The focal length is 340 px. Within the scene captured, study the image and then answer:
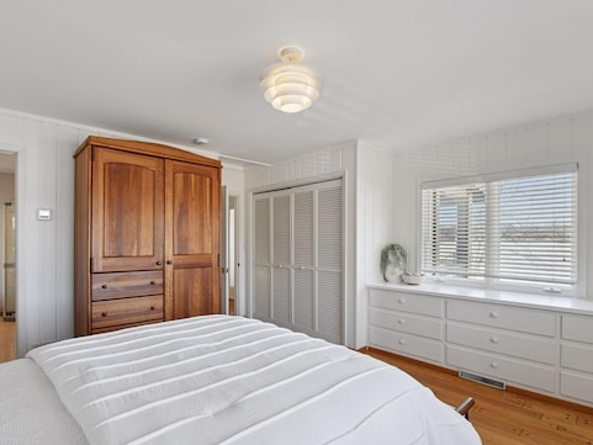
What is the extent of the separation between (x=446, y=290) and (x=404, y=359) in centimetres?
86

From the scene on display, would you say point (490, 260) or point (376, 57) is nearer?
point (376, 57)

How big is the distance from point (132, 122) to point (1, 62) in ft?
3.62

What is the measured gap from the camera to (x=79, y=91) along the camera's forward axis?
2.51 metres

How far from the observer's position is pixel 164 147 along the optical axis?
3.16 meters

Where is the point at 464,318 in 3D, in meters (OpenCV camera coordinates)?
(1.57, 0.91, 3.26)

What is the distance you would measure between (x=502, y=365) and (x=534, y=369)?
0.23m

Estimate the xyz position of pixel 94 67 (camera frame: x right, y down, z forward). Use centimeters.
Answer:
(-128, -98, 218)

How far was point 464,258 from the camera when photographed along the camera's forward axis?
382 cm

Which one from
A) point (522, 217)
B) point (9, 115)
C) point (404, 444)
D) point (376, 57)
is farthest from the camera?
point (522, 217)

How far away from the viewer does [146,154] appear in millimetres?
3035

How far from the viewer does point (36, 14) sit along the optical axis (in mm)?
1679

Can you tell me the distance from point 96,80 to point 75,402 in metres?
2.11

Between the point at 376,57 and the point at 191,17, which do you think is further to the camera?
the point at 376,57

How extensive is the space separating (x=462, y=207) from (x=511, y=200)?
46 centimetres

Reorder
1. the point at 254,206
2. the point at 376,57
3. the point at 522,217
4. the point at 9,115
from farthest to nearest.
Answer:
the point at 254,206 > the point at 522,217 > the point at 9,115 > the point at 376,57

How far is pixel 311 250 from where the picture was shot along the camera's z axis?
4.33 metres

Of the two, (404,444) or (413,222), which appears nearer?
(404,444)

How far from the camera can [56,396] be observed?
48.3 inches

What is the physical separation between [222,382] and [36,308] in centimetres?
259

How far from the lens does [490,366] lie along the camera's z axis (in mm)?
3083

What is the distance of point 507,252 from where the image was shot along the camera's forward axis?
3.52 m

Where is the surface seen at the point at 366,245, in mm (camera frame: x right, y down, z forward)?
(798, 277, 3963)
